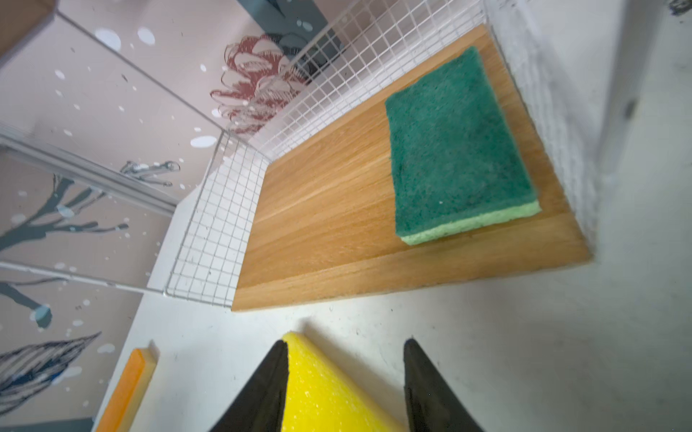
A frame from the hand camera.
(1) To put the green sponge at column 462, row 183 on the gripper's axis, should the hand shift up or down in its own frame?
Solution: In gripper coordinates, the vertical direction toward the green sponge at column 462, row 183 is up.
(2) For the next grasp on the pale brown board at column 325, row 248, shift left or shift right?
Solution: To bring the tool in line with the pale brown board at column 325, row 248, nudge it left.
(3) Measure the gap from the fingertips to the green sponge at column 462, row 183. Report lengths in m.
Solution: The distance separating the green sponge at column 462, row 183 from the fingertips is 0.096 m.
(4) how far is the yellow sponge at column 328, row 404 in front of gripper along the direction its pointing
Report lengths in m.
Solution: Counting only the direction the gripper points, the yellow sponge at column 328, row 404 is ahead of the jaw tips by 0.021 m.
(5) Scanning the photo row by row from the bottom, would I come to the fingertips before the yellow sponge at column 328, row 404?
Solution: No.
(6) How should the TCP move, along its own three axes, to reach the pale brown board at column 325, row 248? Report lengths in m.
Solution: The hand-frame displacement from the fingertips to the pale brown board at column 325, row 248 is 0.014 m to the left, 0.030 m down and 0.109 m forward.
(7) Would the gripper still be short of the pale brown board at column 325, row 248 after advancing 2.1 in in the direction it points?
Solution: yes
